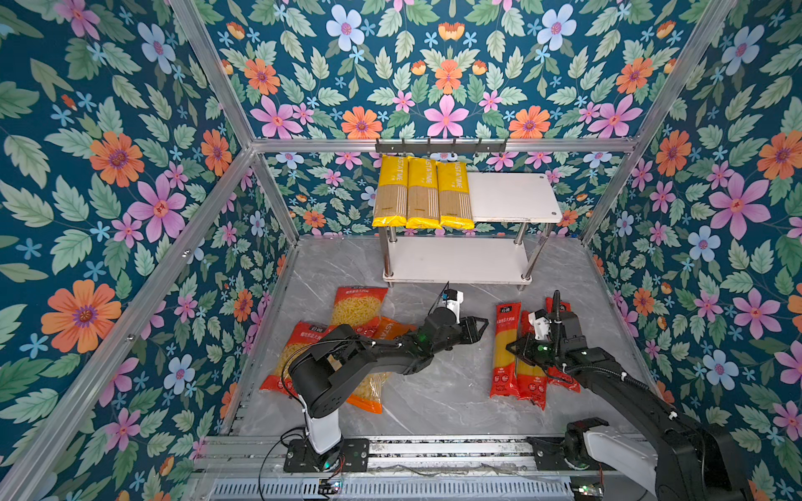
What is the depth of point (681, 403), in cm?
82.6
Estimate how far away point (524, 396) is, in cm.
81.4
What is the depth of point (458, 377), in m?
0.884
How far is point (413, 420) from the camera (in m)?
0.816
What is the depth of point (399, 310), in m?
1.033
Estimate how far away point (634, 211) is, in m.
0.988
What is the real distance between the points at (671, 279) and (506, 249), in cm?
48.4
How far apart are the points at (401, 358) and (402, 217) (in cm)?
34.1
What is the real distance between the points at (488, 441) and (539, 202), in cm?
64.5
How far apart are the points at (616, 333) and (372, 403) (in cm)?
77.6
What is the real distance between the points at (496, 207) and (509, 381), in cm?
46.1
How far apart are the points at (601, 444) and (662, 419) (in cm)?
18.9
